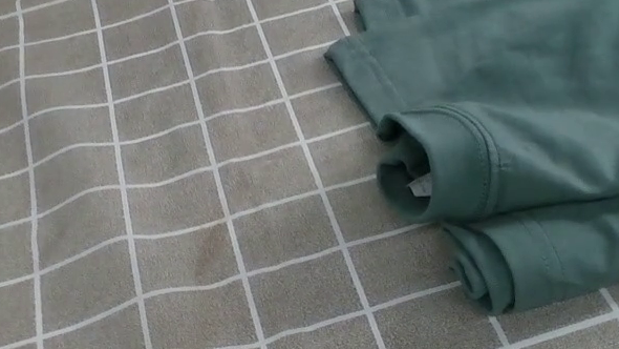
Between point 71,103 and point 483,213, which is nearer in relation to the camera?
point 483,213

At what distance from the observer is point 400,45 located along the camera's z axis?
1.744 feet

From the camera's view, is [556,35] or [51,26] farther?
[51,26]

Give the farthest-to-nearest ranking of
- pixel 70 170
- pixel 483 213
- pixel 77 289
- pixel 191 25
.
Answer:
1. pixel 191 25
2. pixel 70 170
3. pixel 77 289
4. pixel 483 213

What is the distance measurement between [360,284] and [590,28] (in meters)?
0.175

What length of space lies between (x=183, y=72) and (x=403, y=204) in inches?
7.56

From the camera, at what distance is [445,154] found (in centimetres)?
38.6

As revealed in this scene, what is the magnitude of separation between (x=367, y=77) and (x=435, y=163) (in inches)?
5.59

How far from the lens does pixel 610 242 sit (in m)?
0.382

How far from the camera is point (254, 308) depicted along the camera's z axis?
42.0 cm

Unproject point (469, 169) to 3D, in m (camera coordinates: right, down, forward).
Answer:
(0.065, -0.002, 0.384)

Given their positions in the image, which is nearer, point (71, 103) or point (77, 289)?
point (77, 289)

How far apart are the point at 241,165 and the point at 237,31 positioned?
0.123 metres

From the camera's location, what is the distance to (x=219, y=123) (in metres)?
0.515

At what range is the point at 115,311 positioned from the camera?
0.428m

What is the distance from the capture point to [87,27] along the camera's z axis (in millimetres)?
608

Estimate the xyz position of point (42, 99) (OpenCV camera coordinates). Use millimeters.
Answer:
(-155, -43, 556)

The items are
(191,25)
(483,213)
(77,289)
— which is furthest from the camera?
(191,25)

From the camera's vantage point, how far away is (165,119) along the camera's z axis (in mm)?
527

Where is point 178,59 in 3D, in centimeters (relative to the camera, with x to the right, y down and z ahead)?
(-7.7, -6.8, 56.6)

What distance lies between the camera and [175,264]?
1.459ft

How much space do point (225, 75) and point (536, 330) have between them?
24.7 centimetres

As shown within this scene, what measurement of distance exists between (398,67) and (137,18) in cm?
18.4
